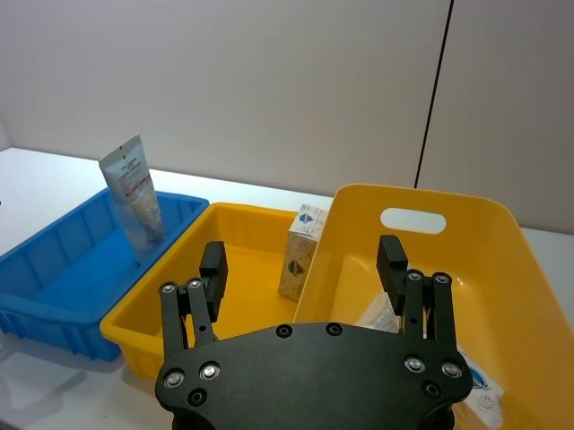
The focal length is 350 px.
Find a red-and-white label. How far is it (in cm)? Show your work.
Pixel: (134, 185)
Edge pixels: (115, 205), (156, 194)
Apparent size = √((156 − 115)² + (205 − 194)²) = 42 px
Physical size ≈ 5.2 cm
Depth = focal length × physical size ÷ apparent size = 350 × 5.2 ÷ 42 = 43.3 cm
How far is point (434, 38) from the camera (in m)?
0.478
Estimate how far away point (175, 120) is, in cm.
68.7
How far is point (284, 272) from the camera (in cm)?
41.1
